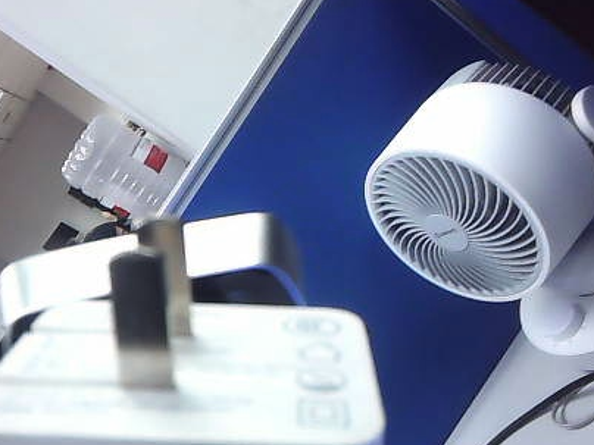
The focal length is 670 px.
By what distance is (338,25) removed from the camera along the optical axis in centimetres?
73.1

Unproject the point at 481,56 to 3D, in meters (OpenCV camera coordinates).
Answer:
(0.207, -0.186, 0.781)

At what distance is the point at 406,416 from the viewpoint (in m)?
0.763

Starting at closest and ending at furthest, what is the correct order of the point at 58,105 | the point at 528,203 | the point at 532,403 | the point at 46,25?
the point at 528,203 → the point at 532,403 → the point at 46,25 → the point at 58,105

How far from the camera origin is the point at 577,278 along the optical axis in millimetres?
661

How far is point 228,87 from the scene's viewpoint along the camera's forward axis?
1697mm

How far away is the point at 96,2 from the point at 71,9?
62mm

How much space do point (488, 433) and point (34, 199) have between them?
18.479 ft

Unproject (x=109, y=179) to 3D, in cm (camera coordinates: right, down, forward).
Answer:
(-51.6, -11.8, 182.4)

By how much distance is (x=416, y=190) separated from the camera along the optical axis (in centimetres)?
61.8

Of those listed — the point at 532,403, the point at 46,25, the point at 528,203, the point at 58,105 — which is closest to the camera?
the point at 528,203

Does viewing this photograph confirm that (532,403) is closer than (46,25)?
Yes

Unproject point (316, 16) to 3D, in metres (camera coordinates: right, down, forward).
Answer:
(0.020, -0.217, 0.724)

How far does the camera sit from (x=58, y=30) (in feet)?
5.313

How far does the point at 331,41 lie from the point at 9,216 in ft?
18.388

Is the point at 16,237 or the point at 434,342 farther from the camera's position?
the point at 16,237

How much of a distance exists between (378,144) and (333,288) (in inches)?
6.61

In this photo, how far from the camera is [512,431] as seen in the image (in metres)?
0.683

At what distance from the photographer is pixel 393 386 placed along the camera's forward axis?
2.488ft

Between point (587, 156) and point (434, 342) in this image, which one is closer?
point (587, 156)

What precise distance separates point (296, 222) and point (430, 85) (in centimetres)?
21.4

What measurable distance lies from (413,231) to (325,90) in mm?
187

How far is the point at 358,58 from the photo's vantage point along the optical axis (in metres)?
0.739
